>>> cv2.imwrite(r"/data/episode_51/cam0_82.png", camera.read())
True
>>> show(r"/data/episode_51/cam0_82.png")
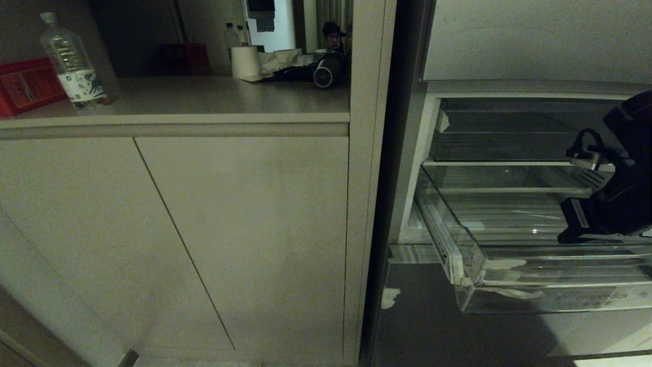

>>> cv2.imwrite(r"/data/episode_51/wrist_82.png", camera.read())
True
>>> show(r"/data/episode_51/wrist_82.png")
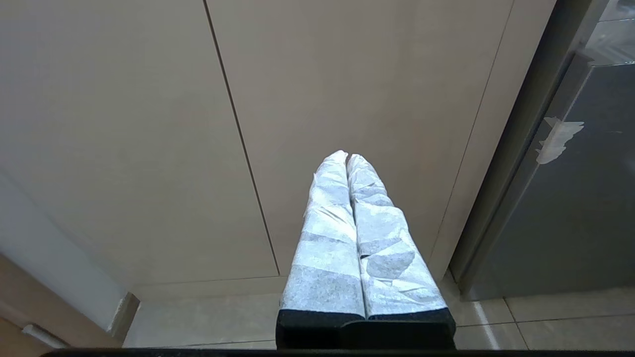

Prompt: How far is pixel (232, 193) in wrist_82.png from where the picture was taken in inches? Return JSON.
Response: {"result_in": 29.1}

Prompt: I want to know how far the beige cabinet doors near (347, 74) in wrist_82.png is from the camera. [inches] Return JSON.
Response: {"result_in": 21.6}

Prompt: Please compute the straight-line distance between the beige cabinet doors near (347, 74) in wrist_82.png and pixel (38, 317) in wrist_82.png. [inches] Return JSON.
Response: {"result_in": 33.7}

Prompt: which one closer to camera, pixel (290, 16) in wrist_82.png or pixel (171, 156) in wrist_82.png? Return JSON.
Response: {"result": "pixel (290, 16) in wrist_82.png"}

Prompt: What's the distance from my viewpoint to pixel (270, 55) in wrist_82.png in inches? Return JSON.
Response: {"result_in": 20.5}

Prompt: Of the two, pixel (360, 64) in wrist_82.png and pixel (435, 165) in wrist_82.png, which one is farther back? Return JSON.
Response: {"result": "pixel (435, 165) in wrist_82.png"}

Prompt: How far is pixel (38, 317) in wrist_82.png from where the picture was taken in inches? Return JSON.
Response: {"result_in": 28.3}

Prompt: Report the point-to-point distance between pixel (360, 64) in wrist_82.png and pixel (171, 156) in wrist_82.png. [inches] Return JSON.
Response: {"result_in": 16.3}

